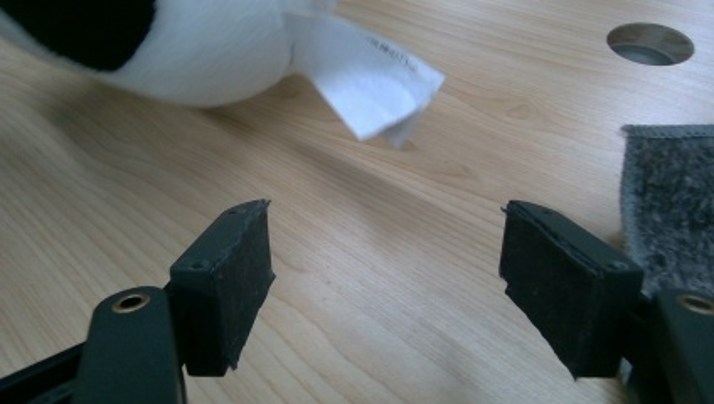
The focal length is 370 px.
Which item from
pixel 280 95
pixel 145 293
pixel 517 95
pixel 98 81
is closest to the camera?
pixel 145 293

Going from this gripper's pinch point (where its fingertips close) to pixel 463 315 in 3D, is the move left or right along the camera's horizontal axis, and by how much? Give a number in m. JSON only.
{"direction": "right", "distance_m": 0.037}

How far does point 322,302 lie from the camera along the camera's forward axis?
16.3 centimetres

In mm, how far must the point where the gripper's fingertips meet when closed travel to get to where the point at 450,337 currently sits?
66

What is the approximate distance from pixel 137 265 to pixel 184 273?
5.60 inches

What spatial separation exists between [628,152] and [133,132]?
277 mm

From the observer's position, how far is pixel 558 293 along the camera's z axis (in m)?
0.076

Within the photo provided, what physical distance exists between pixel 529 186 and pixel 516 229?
0.363 ft

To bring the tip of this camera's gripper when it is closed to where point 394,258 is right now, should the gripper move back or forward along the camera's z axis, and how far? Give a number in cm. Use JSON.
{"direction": "forward", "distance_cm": 5.9}

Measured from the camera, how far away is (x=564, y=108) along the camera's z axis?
8.50 inches

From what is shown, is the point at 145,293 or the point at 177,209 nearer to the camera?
the point at 145,293

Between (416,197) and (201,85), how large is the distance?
0.122 meters

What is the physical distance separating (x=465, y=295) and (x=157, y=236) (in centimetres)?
15.9

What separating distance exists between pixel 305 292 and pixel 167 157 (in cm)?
13.1

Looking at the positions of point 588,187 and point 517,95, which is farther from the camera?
point 517,95

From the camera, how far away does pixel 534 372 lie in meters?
0.138

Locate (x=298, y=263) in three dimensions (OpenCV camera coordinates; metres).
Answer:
(-0.027, 0.029, 0.175)

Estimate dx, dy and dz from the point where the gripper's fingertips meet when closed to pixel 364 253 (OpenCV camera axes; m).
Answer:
(-0.005, 0.016, 0.063)

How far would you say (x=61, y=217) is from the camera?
0.208 m

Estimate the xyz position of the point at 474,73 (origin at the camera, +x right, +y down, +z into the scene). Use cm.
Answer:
(7.9, -8.6, 24.2)

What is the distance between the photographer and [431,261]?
0.555ft

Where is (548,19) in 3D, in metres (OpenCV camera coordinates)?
(0.143, -0.136, 0.269)

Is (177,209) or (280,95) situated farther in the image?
(280,95)

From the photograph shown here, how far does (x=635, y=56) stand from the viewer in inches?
9.85

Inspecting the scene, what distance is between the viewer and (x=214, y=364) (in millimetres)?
73

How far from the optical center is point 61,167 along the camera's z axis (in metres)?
0.232

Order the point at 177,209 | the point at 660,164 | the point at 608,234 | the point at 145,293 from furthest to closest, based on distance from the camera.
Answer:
the point at 177,209 → the point at 608,234 → the point at 660,164 → the point at 145,293
